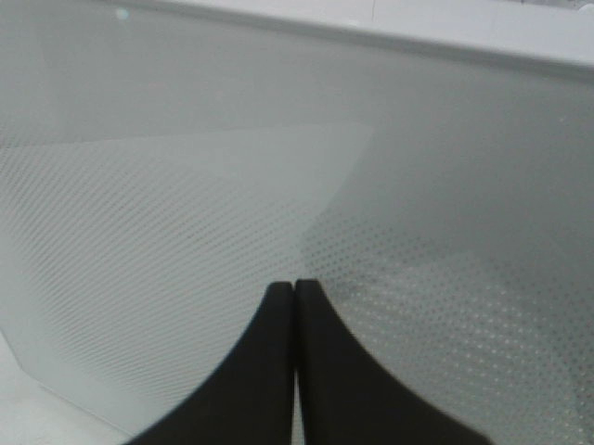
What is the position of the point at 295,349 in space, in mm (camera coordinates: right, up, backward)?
(0, -32, -100)

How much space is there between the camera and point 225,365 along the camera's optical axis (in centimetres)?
8.0

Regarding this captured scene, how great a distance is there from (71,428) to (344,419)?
0.28 m

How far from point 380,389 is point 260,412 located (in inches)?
0.75

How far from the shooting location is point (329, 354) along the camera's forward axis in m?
0.08

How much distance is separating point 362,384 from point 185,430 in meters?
0.03

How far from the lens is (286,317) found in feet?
0.32

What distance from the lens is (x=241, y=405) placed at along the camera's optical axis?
0.222 feet

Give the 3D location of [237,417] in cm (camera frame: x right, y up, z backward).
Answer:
(-0.8, -3.0, -6.4)

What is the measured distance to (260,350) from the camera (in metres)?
0.08

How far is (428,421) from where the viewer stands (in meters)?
0.06

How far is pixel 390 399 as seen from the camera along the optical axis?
0.07 m

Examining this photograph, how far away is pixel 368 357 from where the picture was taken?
0.08 m

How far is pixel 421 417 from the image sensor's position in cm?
6.2

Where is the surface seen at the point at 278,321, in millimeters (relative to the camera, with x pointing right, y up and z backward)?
(-3, -25, -95)
